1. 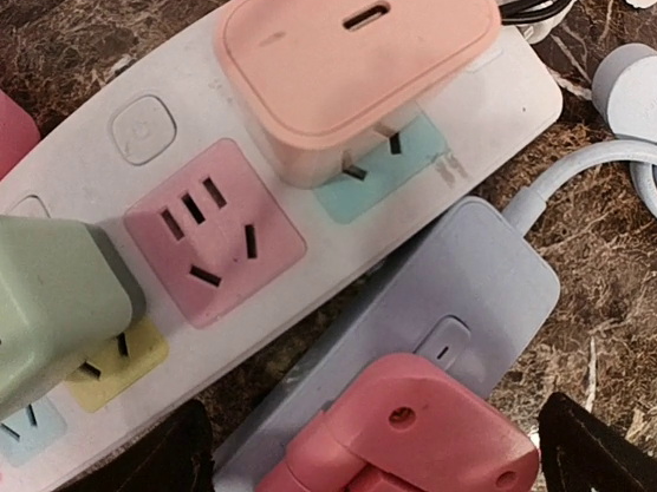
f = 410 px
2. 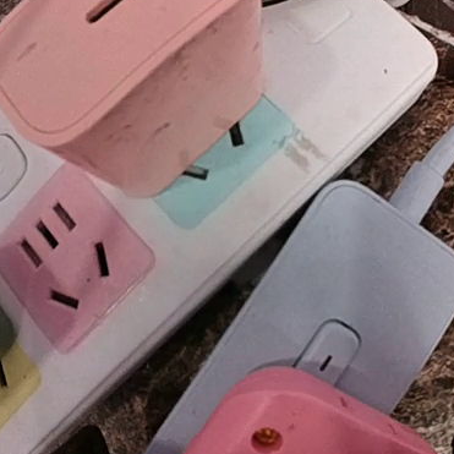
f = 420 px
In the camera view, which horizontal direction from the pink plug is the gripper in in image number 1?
right
